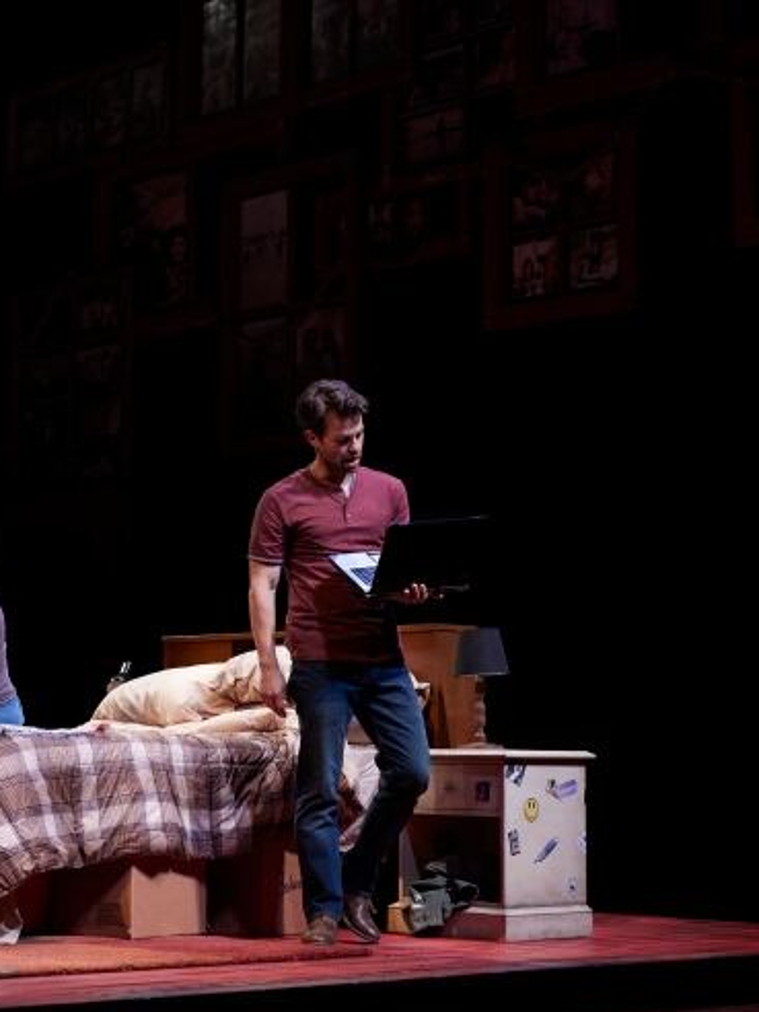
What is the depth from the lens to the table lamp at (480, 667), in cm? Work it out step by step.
Edges: (481, 626), (481, 747)
Physical size across the view: about 36.3 cm
Size in the image = 747 - 626 = 121 px
Focal length: about 1980 px
Depth = focal length * physical size / size in the image = 1980 * 36.3 / 121 = 594.0 cm
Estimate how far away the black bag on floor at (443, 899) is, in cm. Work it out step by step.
Edges: (413, 934), (471, 881)
Physical size across the view: about 22.8 cm
Size in the image = sqrt((471 - 413)^2 + (934 - 881)^2) = 79 px
Depth = focal length * physical size / size in the image = 1980 * 22.8 / 79 = 571.4 cm
